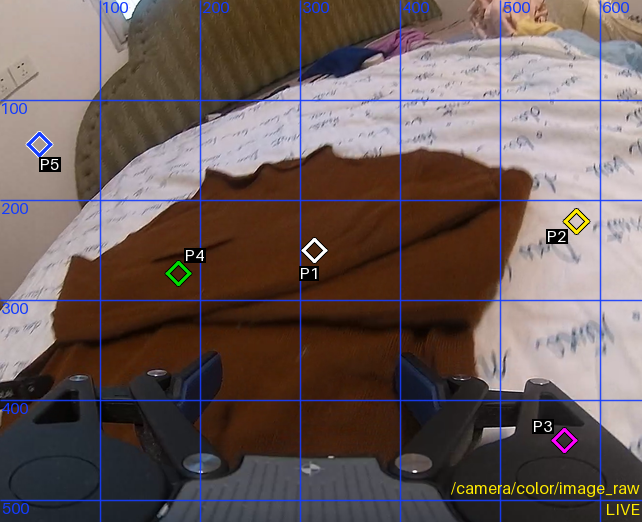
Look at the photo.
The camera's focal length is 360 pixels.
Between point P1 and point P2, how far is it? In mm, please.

181

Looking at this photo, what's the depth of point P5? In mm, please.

857

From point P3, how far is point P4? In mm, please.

293

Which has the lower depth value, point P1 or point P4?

point P1

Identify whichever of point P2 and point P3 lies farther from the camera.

point P2

